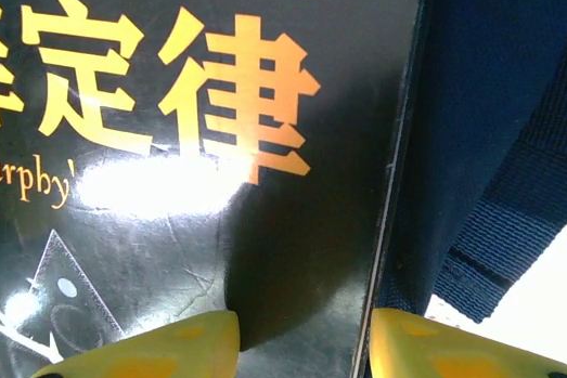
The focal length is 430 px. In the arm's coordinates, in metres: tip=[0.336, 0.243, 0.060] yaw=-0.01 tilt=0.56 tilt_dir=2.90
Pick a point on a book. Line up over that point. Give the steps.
Book: at (178, 82)
Going straight down, the gripper lands at: (300, 328)
Error right in the picture ≈ -0.019 m
Error up in the picture ≈ 0.053 m
Picture right, in the arm's axes = (cos(yaw), sin(yaw)) = (cos(-0.01), sin(-0.01)) = (1.000, -0.010)
Picture up, in the arm's axes = (-sin(yaw), cos(yaw)) = (0.010, 1.000)
Move = error right × picture right + error up × picture up = -0.019 × (1.000, -0.010) + 0.053 × (0.010, 1.000) = (-0.018, 0.053) m
New position = tip + move = (0.336, 0.243) + (-0.018, 0.053) = (0.318, 0.296) m
Distance to move = √((-0.018)² + 0.053²) = 0.056 m
Lined up before the move (within 0.02 m)? 0.056 ≥ 0.02, so no
